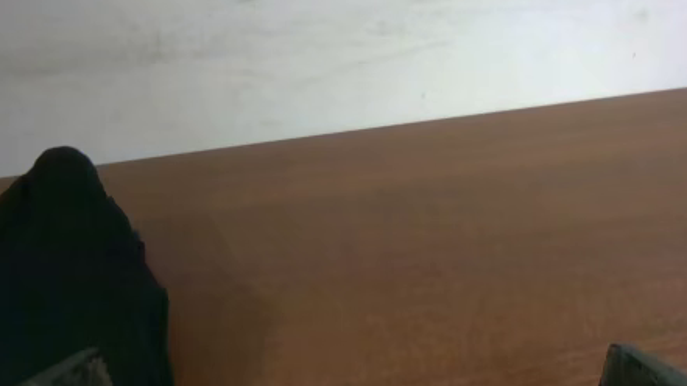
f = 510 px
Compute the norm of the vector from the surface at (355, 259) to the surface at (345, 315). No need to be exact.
Just about 63 millimetres.

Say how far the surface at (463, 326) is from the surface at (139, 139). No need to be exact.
About 465 millimetres apart.

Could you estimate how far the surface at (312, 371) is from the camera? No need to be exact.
About 312 millimetres from the camera.

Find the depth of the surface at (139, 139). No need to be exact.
I'd say 623 millimetres.

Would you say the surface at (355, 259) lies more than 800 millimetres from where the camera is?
no

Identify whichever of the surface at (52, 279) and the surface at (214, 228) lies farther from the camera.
The more distant is the surface at (214, 228).

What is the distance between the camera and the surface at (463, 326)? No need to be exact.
The depth is 330 millimetres.

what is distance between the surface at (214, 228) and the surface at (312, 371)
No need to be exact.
I get 205 millimetres.

